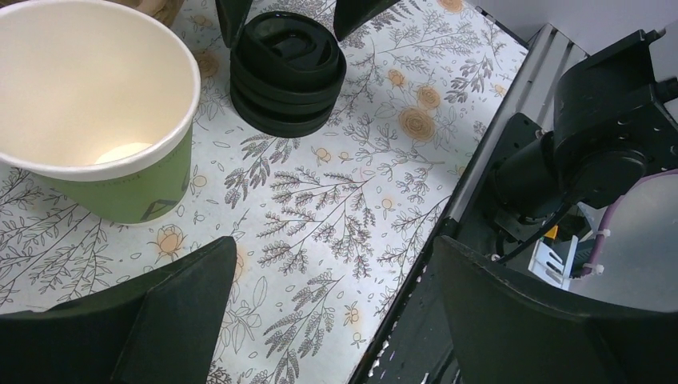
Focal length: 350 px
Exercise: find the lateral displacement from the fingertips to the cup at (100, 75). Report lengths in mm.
Left: 127 millimetres
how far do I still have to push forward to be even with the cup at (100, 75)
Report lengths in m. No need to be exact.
About 0.08 metres
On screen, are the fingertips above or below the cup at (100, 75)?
Below
